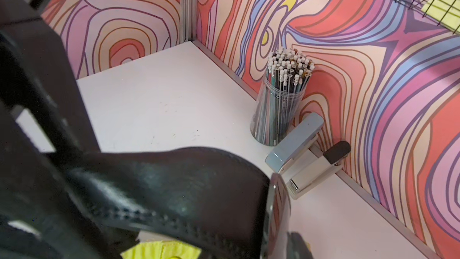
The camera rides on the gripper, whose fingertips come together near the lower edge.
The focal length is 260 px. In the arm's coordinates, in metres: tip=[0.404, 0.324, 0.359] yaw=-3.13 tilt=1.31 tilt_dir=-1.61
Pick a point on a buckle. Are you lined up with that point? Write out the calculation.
Buckle: pixel (275, 221)
Where the gripper would land if it went straight down: (258, 247)
Error right in the image ≈ 0.007 m
Error up in the image ≈ 0.010 m
Image right, in the arm's axes = (cos(yaw), sin(yaw)) = (cos(-3.13), sin(-3.13)) = (-1.000, -0.012)
Image up, in the arm's axes = (-sin(yaw), cos(yaw)) = (0.012, -1.000)
Move = error right × image right + error up × image up = 0.007 × (-1.000, -0.012) + 0.010 × (0.012, -1.000) = (-0.007, -0.010) m
Target = tip + move = (0.404, 0.324) + (-0.007, -0.010) = (0.397, 0.314) m
Length of the move = √((-0.007)² + (-0.010)²) = 0.012 m
Lined up (within 0.02 m)? 0.012 < 0.02, so yes
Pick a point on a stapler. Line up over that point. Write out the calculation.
Stapler: pixel (316, 169)
Where the gripper would land if it went straight down: (258, 247)
Error right in the image ≈ 0.182 m
Error up in the image ≈ 0.257 m
Image right, in the arm's axes = (cos(yaw), sin(yaw)) = (cos(-3.13), sin(-3.13)) = (-1.000, -0.012)
Image up, in the arm's axes = (-sin(yaw), cos(yaw)) = (0.012, -1.000)
Move = error right × image right + error up × image up = 0.182 × (-1.000, -0.012) + 0.257 × (0.012, -1.000) = (-0.179, -0.259) m
Target = tip + move = (0.404, 0.324) + (-0.179, -0.259) = (0.225, 0.065) m
Length of the move = √((-0.179)² + (-0.259)²) = 0.315 m
Lined up before the move (within 0.02 m)? 0.315 ≥ 0.02, so no
